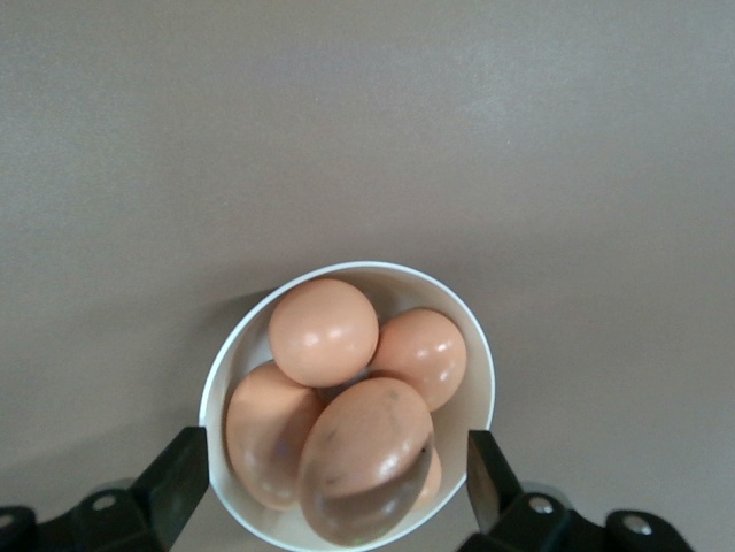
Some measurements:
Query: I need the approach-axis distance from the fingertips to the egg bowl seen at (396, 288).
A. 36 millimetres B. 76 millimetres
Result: A
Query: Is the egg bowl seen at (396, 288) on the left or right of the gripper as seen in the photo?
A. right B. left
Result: A
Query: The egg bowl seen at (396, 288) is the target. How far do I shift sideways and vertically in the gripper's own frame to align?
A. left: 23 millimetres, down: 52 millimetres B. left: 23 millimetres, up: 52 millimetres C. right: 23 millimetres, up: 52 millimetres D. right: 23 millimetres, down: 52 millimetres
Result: C
